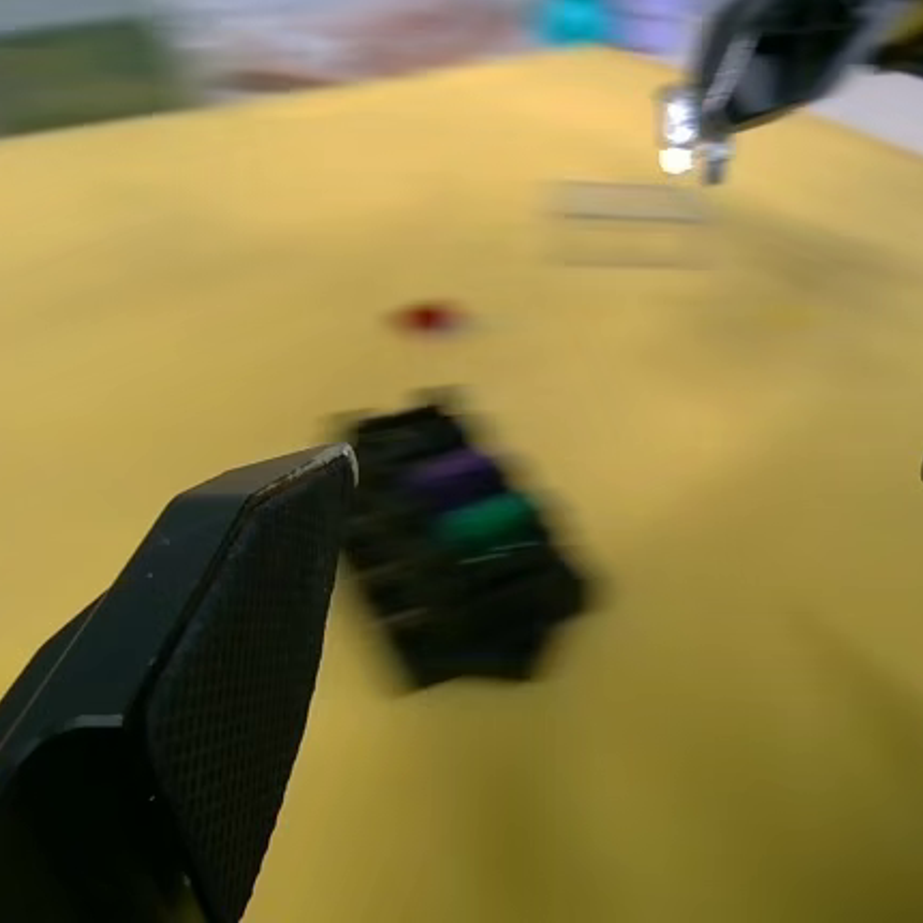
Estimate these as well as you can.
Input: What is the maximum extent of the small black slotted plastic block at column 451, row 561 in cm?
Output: 7.4 cm
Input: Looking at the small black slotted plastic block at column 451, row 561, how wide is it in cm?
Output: 4.8 cm
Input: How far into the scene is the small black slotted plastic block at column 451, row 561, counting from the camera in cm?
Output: 18.6 cm
